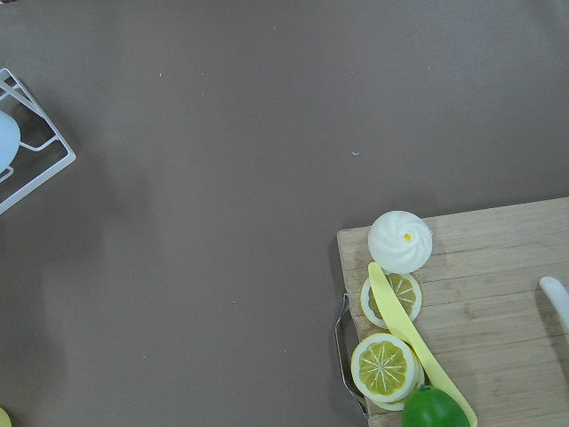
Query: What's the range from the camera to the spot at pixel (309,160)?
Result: It's about 17.5 in away.
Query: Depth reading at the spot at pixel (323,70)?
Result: Around 18.3 in.
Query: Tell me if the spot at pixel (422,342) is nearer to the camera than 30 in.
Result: yes
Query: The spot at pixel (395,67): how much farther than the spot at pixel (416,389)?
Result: Roughly 3.8 in farther from the camera.
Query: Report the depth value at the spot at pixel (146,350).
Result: It's 16.0 in away.
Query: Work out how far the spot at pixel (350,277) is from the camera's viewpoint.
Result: I'd estimate 15.9 in.
